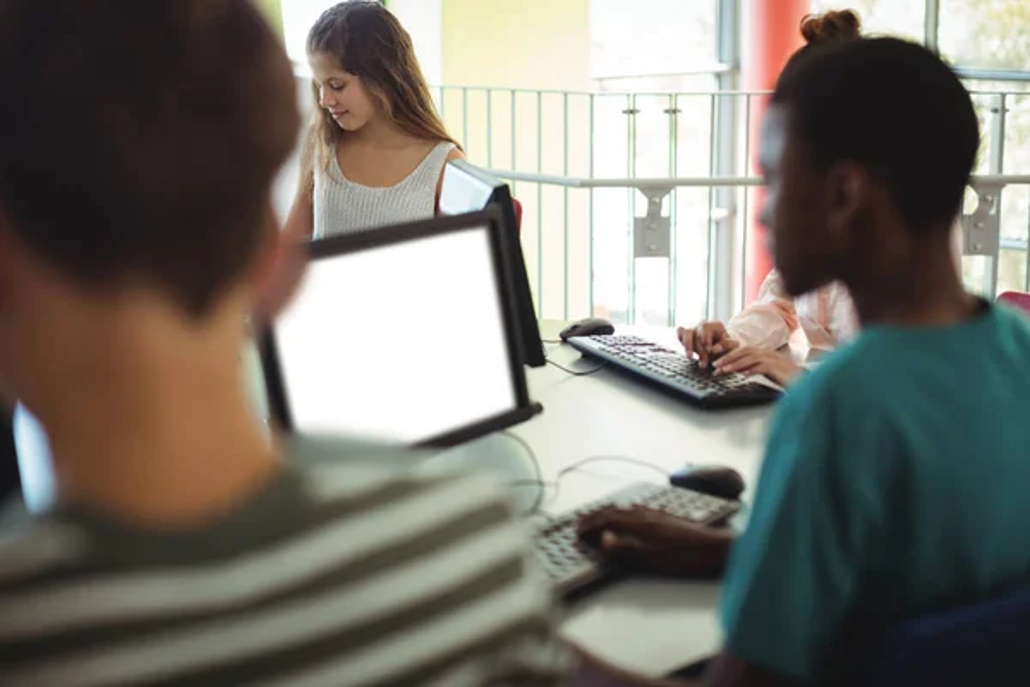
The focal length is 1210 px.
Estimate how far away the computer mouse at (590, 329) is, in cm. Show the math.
Edges: (559, 335), (613, 325)
Physical span ≈ 10.1 cm
Span in pixels = √((613 - 559)² + (335 - 325)²) = 55 px
Depth = focal length · physical span / span in pixels = 1210 · 10.1 / 55 = 222.2 cm
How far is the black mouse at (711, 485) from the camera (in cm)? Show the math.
Edges: (671, 474), (744, 491)
Physical span ≈ 9.0 cm
Span in pixels = √((744 - 671)² + (491 - 474)²) = 75 px
Depth = focal length · physical span / span in pixels = 1210 · 9.0 / 75 = 145.2 cm
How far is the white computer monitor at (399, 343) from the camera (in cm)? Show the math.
Edges: (258, 341), (521, 343)
Physical span ≈ 31.3 cm
Span in pixels = √((521 - 258)² + (343 - 341)²) = 263 px
Depth = focal length · physical span / span in pixels = 1210 · 31.3 / 263 = 144.0 cm
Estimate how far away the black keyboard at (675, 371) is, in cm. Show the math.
Edges: (571, 337), (763, 403)
Physical span ≈ 32.1 cm
Span in pixels = √((763 - 571)² + (403 - 337)²) = 203 px
Depth = focal length · physical span / span in pixels = 1210 · 32.1 / 203 = 191.3 cm
